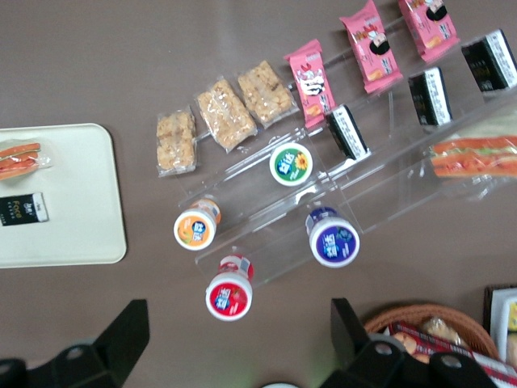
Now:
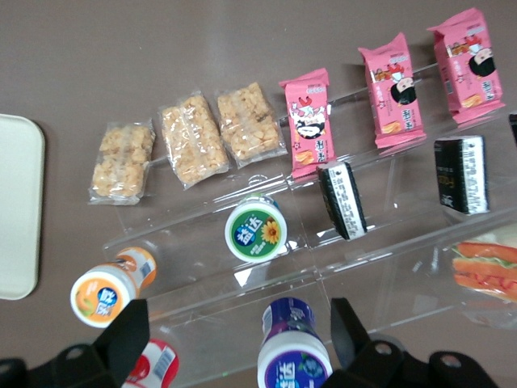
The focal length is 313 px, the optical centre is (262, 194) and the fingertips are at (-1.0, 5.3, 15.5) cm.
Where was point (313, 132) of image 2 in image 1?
[316, 90]
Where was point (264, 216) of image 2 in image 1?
[294, 151]
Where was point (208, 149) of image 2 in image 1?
[239, 118]
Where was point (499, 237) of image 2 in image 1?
[460, 134]
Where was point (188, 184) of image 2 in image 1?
[229, 148]
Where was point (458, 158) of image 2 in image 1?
[424, 85]
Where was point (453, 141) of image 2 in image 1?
[419, 74]
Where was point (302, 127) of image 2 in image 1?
[307, 87]
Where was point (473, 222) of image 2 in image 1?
[442, 130]
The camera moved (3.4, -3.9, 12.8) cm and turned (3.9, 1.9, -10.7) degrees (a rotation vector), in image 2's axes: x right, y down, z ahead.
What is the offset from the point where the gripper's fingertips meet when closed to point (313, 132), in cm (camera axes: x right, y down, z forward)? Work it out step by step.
Match in image 1: (316, 90)
Lens distortion: small
With the camera's turn undone = (316, 90) rotated by (-3.9, -1.9, 10.7) degrees = (320, 124)
Disparity in y = 124 - 132 = -8 px, too small to triangulate
Depth ≈ 36.6 cm
Right of the camera = (x - centre x) · depth / focal length = (313 - 262) · 36.6 / 313 = 6.0 cm
Down from the camera = (y - centre y) · depth / focal length = (132 - 194) · 36.6 / 313 = -7.2 cm
From the fingertips = (right, down, depth) - fingertips = (6.0, -7.2, 36.6) - (-1.0, 5.3, 15.5) = (7.0, -12.5, 21.1) cm
Between the fingers? no
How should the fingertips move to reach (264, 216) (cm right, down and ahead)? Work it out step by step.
Match in image 1: (294, 151)
Lens distortion: small
With the camera's turn undone = (294, 151) rotated by (-3.9, -1.9, 10.7) degrees = (289, 178)
Disparity in y = 178 - 216 = -38 px
Pixels from centre = 178 - 194 = -16 px
Depth = (focal length · move down - pixels from centre · move ahead) / disparity = (313 · (-3.9) - (-16) · 12.8) / (-38) = (-1220.7 - (-204.8)) / (-38) = -1015.9 / (-38) = 26.7 cm
Right of the camera = (x - centre x) · depth / focal length = (264 - 262) · 26.7 / 313 = 0.2 cm
Down from the camera = (y - centre y) · depth / focal length = (216 - 194) · 26.7 / 313 = 1.9 cm
From the fingertips = (right, down, depth) - fingertips = (0.2, 1.9, 26.7) - (-1.0, 5.3, 15.5) = (1.2, -3.4, 11.2) cm
Between the fingers? no
